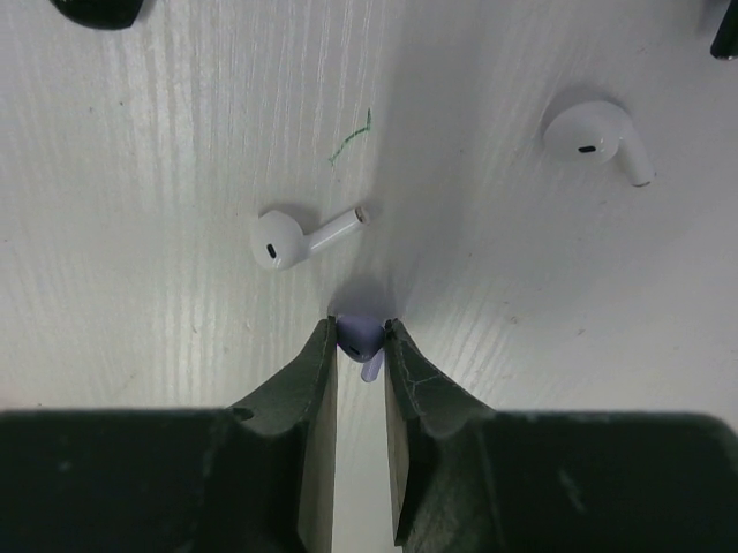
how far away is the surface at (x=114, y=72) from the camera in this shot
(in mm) 101 millimeters
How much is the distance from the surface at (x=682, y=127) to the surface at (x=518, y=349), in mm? 86 millimeters
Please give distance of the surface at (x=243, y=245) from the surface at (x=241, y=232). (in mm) 5 millimeters
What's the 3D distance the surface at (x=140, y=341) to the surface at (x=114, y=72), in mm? 93 millimeters
